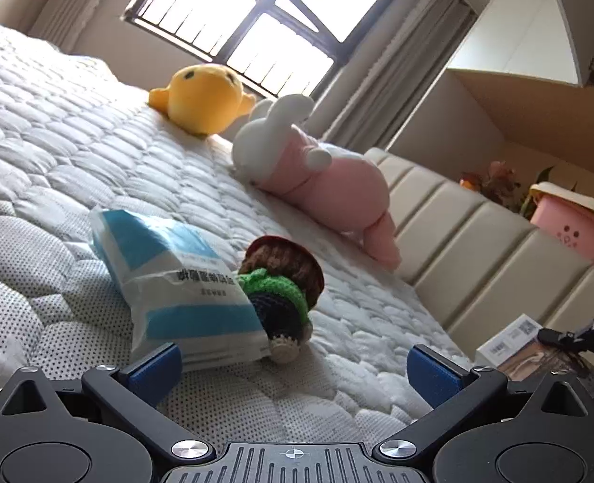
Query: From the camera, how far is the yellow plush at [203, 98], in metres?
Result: 0.839 metres
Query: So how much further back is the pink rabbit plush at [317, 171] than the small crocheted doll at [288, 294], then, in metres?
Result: 0.484 metres
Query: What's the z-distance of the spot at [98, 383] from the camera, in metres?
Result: 0.078 metres
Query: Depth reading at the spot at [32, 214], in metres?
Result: 0.203 metres
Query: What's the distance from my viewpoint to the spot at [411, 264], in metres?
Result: 0.960 metres
